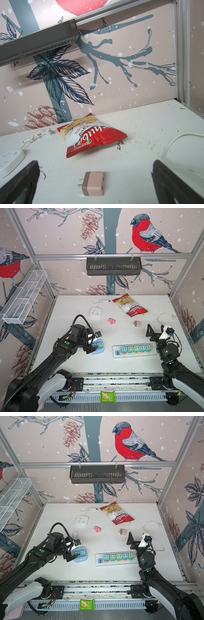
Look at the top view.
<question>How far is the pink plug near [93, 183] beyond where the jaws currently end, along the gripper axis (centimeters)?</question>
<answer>8.9 cm</answer>
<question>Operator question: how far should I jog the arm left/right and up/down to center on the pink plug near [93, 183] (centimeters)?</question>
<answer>0.3 cm to the left, 18.6 cm down</answer>
